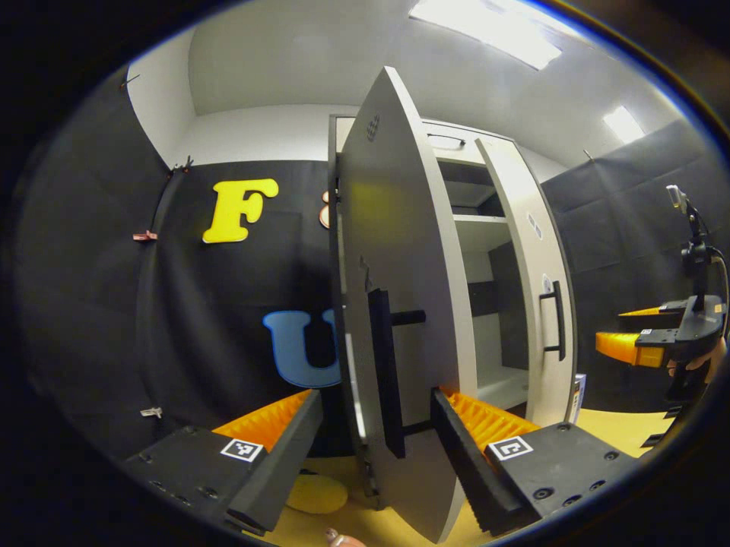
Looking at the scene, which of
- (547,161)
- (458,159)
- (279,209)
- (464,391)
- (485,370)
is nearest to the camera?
(464,391)

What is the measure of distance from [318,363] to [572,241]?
1555mm

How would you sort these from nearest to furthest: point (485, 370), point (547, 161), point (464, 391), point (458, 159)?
1. point (464, 391)
2. point (458, 159)
3. point (485, 370)
4. point (547, 161)

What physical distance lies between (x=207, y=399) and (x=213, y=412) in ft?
0.20

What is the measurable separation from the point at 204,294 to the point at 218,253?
0.552ft

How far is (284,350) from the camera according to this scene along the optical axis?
72.2 cm

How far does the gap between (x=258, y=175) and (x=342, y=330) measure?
0.83 metres

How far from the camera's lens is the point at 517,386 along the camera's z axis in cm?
47.7

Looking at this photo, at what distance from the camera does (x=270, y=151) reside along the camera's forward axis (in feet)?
2.97

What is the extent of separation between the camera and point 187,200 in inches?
28.90

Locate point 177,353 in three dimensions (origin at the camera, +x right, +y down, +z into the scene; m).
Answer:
(-0.639, 0.300, 0.600)

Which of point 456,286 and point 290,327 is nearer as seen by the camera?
point 456,286

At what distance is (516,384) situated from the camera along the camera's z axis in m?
0.49

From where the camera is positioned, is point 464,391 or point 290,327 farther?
point 290,327

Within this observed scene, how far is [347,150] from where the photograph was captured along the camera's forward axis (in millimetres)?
369

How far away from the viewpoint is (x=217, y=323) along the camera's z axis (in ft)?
2.24

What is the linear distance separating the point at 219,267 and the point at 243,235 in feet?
0.50

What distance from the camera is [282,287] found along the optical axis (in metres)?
0.77

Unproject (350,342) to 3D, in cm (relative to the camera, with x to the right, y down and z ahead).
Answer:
(-2.3, 12.3, 36.8)

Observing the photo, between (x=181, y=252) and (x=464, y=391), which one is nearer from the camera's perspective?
(x=464, y=391)

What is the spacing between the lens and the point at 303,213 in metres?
0.85

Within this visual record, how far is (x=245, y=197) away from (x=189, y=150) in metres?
0.52

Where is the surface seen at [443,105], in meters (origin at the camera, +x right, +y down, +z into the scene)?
(0.541, -1.375, 1.277)
